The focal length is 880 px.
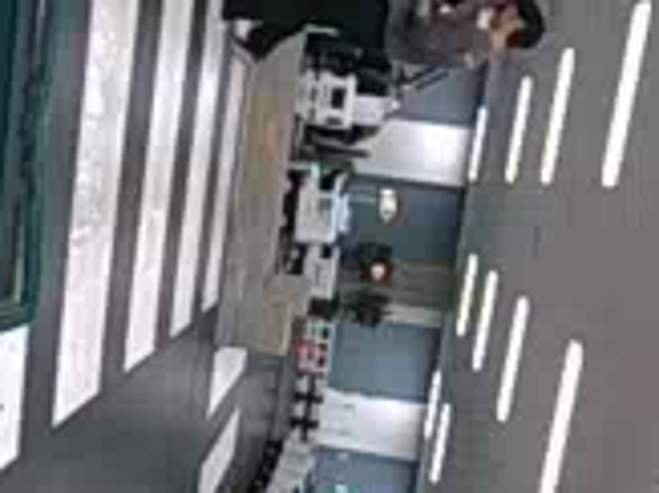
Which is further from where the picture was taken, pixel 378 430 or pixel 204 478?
pixel 378 430

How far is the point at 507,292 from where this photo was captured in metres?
9.744

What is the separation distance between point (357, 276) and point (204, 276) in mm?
8038

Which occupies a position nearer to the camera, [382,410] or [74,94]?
[74,94]

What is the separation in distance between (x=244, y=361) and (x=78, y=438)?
17.224ft

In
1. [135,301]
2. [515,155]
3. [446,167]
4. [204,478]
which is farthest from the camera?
[446,167]

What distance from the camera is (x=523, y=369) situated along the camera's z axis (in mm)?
8270

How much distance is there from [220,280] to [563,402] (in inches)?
105.75

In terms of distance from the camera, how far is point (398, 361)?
1386.8cm

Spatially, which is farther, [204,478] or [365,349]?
[365,349]

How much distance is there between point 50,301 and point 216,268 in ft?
11.064

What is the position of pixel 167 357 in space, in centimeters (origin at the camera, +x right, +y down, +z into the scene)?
(-96.6, 66.6, 511.9)

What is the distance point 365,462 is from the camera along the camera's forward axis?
45.415 ft

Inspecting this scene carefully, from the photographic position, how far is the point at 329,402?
1397.4 cm

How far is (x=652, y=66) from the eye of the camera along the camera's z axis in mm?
5970

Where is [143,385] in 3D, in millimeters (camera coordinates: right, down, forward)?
(-1001, 752, 4593)

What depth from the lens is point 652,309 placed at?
5.080 metres

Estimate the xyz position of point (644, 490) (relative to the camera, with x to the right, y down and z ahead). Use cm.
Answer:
(163.8, 129.0, 465.5)

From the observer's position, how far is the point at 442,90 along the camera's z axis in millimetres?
13808

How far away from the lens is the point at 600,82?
23.890 ft

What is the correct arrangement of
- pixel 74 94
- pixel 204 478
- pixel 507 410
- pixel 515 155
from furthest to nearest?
pixel 515 155 → pixel 507 410 → pixel 204 478 → pixel 74 94

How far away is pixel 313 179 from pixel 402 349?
5.297 meters

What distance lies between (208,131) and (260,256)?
7.600 ft
